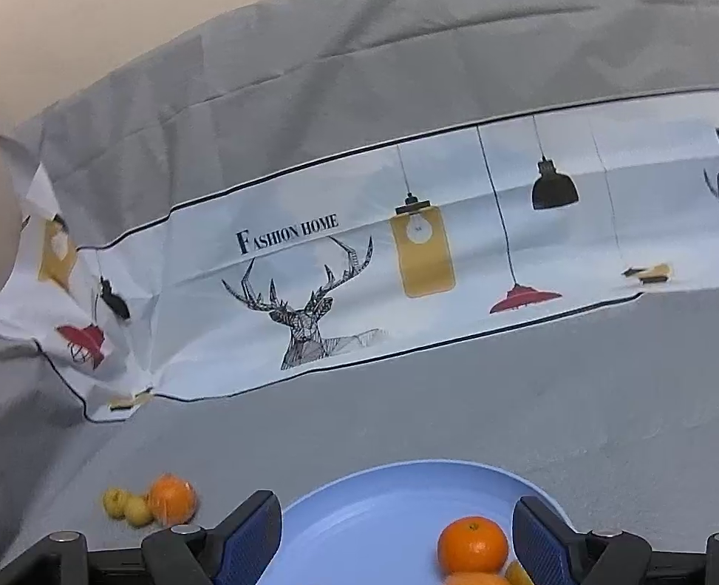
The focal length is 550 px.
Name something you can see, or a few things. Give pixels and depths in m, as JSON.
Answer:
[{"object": "plate", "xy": [389, 508], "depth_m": 0.337}, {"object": "white printed cloth", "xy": [403, 264], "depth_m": 0.658}]

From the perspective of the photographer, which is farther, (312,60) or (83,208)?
(83,208)

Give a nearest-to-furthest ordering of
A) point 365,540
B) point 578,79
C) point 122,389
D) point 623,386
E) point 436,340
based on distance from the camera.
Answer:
1. point 365,540
2. point 623,386
3. point 436,340
4. point 578,79
5. point 122,389

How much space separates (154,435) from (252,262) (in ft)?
0.834

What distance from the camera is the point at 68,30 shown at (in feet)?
2.597

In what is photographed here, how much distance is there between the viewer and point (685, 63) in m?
0.578

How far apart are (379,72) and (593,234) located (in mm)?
322

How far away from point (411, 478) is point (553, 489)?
93 mm

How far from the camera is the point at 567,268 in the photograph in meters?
0.614

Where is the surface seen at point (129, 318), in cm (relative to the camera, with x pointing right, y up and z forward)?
(-30.4, -2.6, 68.8)

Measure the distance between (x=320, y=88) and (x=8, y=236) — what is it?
0.722m

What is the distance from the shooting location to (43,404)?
51.1cm

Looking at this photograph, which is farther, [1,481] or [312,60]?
[312,60]

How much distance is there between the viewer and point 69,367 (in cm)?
57.2

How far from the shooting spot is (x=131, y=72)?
690 millimetres

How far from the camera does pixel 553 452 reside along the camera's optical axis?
1.154ft

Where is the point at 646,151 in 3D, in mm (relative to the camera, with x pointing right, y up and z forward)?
(344, 184, 597)

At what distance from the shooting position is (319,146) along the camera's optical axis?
2.168ft
